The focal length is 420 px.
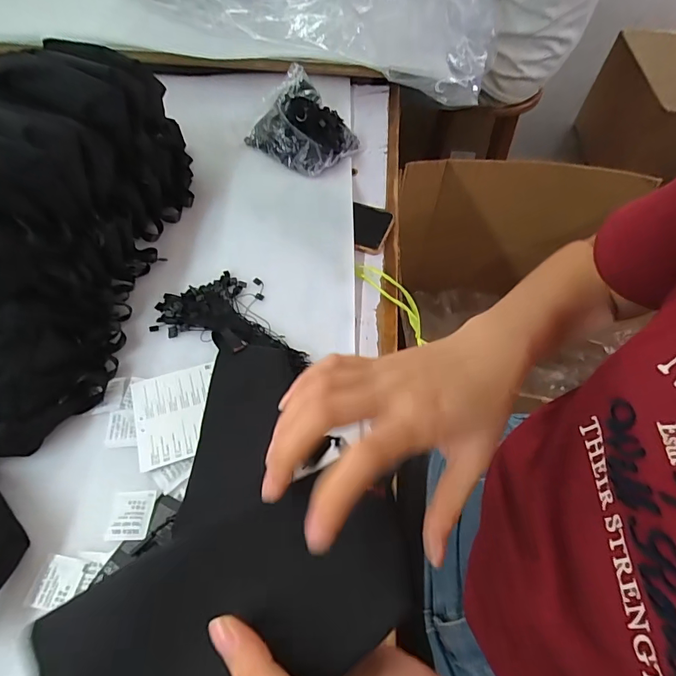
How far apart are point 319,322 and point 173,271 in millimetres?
203

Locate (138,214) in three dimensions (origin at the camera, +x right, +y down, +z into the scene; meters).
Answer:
(-0.264, -0.163, 0.560)

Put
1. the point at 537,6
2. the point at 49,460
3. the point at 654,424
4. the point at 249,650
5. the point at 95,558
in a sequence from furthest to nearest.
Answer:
the point at 537,6 > the point at 49,460 > the point at 95,558 > the point at 654,424 > the point at 249,650

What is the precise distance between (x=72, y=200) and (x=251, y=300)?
0.21 meters

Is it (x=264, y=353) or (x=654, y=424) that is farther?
(x=264, y=353)

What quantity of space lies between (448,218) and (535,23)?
0.42 m

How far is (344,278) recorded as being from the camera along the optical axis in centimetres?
54.4

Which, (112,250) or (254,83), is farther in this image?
(254,83)

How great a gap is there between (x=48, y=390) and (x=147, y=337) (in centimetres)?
11.3

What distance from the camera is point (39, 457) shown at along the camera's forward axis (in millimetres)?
419

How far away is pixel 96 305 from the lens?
1.598 ft

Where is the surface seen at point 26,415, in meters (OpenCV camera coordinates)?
(-0.294, 0.074, 0.400)

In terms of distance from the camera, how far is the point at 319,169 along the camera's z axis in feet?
2.00

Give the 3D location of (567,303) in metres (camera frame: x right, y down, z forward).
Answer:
(0.176, -0.027, 0.326)

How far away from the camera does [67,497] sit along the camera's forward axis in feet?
1.31

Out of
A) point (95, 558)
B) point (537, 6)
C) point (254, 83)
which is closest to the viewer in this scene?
point (95, 558)

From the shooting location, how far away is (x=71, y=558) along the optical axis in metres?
0.37

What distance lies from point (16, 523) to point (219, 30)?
81.2cm

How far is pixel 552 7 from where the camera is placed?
0.86 meters

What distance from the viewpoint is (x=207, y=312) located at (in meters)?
0.50

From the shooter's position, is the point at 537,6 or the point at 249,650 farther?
the point at 537,6

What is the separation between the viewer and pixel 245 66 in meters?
0.73

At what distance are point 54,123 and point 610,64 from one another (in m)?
2.30
